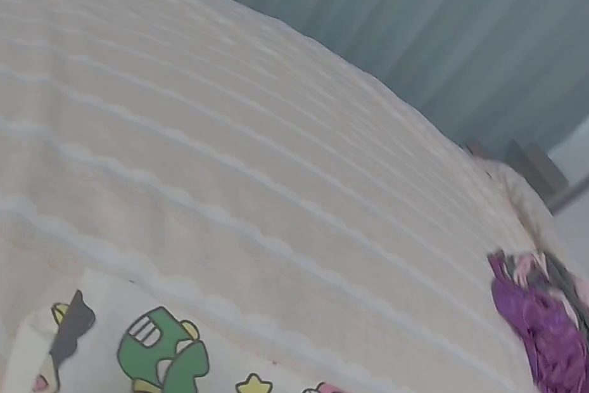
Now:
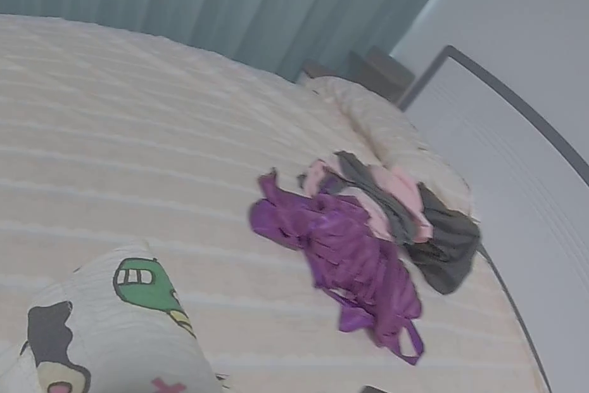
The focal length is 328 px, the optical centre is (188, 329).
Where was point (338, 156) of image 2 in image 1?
[545, 256]
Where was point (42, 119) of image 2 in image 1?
[322, 117]
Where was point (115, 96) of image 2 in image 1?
[368, 122]
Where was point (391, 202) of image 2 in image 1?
[586, 315]
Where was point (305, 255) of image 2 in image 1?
[525, 346]
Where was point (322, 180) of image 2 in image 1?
[530, 274]
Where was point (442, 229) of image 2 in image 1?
out of view
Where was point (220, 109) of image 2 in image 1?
[441, 169]
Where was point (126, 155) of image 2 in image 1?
[404, 191]
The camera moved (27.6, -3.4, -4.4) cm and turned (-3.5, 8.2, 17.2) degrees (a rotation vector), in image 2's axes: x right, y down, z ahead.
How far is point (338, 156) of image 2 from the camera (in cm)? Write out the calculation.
In image 1: (545, 256)
Lens distortion: too large to triangulate
Depth by eye ≈ 55.9 cm
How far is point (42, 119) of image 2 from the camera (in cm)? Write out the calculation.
In image 1: (322, 117)
Lens distortion: too large to triangulate
Depth by eye ≈ 45.9 cm
